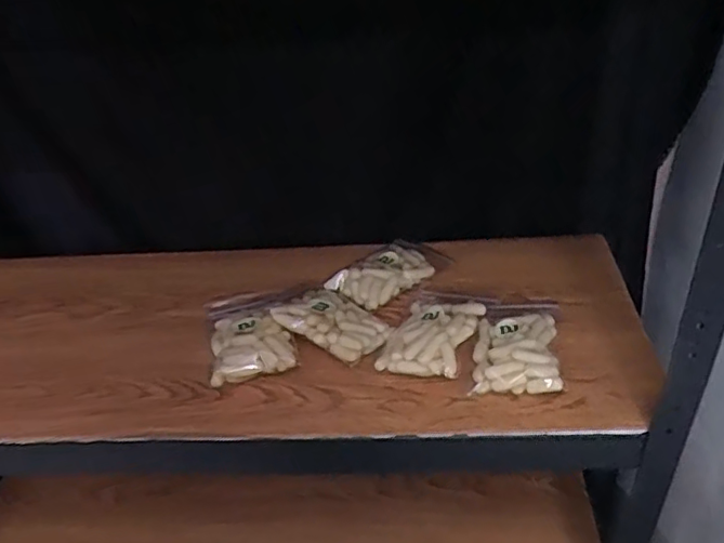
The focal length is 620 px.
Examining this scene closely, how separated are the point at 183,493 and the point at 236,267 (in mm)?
403

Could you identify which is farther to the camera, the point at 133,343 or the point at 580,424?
the point at 133,343

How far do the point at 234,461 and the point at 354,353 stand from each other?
0.494 ft

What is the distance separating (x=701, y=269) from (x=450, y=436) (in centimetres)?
24.8

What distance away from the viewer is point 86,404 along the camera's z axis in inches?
24.44

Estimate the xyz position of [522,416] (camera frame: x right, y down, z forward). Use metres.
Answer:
(0.144, 0.131, 0.551)

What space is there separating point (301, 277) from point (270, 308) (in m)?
0.085

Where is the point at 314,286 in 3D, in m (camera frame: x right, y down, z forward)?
(-0.054, 0.017, 0.712)

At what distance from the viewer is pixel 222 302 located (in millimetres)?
723

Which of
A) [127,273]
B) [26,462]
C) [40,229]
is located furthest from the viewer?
[40,229]

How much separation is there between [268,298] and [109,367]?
0.178 meters

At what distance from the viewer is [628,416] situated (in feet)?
1.740

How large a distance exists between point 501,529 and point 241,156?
2.029 ft

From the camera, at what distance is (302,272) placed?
740 mm

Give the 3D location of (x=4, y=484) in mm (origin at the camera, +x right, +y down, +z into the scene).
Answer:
(-559, 334, 998)

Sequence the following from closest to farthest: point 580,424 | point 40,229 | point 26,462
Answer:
point 580,424 → point 26,462 → point 40,229

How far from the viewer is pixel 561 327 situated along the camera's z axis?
2.089 ft

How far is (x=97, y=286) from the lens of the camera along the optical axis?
78.1 centimetres

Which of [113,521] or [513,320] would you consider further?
[113,521]

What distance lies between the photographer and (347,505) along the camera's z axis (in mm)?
943

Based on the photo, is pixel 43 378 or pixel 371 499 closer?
pixel 43 378

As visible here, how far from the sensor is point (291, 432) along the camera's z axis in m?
0.567

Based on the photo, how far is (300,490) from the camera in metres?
0.965
